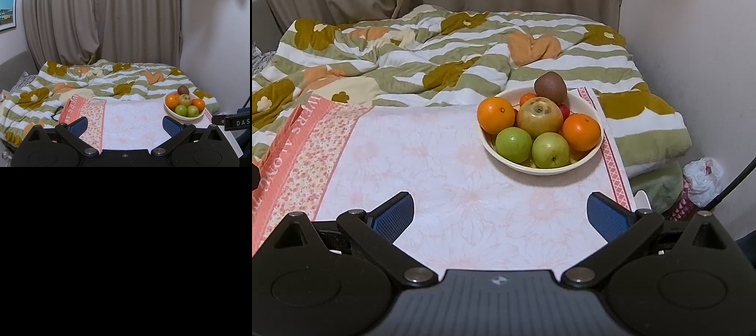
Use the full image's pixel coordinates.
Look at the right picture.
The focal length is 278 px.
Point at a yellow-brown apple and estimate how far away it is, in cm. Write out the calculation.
Position in the image: (539, 117)
Endpoints: (516, 123), (560, 110)
Apparent size = √((560 − 516)² + (123 − 110)²) = 46 px
Physical size ≈ 6.9 cm
Depth = focal length × physical size ÷ apparent size = 278 × 6.9 ÷ 46 = 41.7 cm
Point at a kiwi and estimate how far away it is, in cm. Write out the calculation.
Position in the image: (551, 88)
Endpoints: (536, 79), (567, 93)
Apparent size = √((567 − 536)² + (93 − 79)²) = 34 px
Physical size ≈ 6.0 cm
Depth = focal length × physical size ÷ apparent size = 278 × 6.0 ÷ 34 = 49.1 cm
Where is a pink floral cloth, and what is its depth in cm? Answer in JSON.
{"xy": [436, 168], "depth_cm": 41.5}
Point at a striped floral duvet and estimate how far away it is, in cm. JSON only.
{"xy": [420, 57], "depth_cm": 99.7}
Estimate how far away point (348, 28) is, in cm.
114.8
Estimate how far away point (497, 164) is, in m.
0.416
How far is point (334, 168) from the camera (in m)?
0.418
